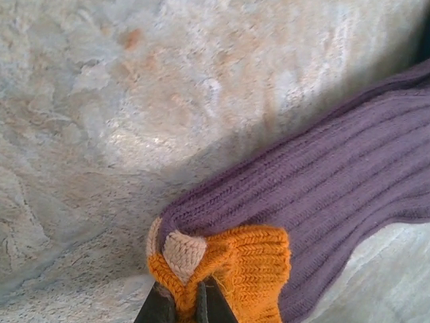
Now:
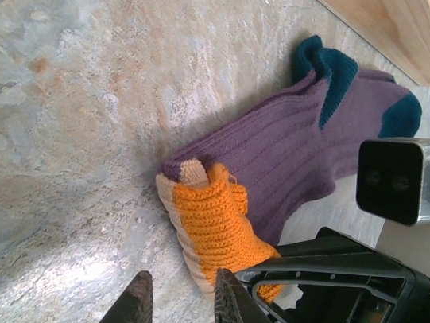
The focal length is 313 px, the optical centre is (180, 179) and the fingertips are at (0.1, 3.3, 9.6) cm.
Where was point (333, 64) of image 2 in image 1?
out of view
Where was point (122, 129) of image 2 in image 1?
[218, 124]
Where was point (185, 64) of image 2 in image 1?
[316, 42]
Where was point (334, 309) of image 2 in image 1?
out of view
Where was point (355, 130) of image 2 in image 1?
out of view
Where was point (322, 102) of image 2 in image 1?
out of view
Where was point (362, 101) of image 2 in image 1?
out of view
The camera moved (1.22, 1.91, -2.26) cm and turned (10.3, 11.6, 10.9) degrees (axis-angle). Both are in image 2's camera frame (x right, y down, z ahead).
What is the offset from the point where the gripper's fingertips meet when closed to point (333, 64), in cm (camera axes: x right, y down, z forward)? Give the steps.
Match in image 1: out of view, so can't triangulate
Depth: about 18.9 cm
Right of the camera: about 9.4 cm
Down from the camera: about -7.1 cm
From the fingertips = (right, down, depth) - fingertips = (9.4, -7.1, 18.9) - (0.1, 3.3, 9.6) = (9.3, -10.4, 9.3) cm
If I closed now, would that point be between the fingertips? no
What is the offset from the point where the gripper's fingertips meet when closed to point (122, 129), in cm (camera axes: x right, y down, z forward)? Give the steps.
Match in image 1: (218, 124)
Lens distortion: small
Without the rotation = (218, 124) rotated by (-10.3, -11.6, -10.9) degrees = (149, 181)
Parallax in y = 181 - 129 = 52 px
Pixels from centre = 181 - 179 = 2 px
Depth = (focal length * move down - pixels from centre * move ahead) / parallax = (313 * 1.91 - 2 * (-2.26)) / 52 = (597.83 - (-4.52)) / 52 = 602.35 / 52 = 11.6 cm
Right of the camera = (x - centre x) * depth / focal length = (122 - 180) * 11.6 / 313 = -2.1 cm
Down from the camera = (y - centre y) * depth / focal length = (129 - 179) * 11.6 / 313 = -1.9 cm
From the fingertips = (right, down, depth) - fingertips = (-2.1, -1.9, 11.6) - (0.1, 3.3, 9.6) = (-2.2, -5.2, 2.0) cm
If I closed now, would that point be between the fingertips? no
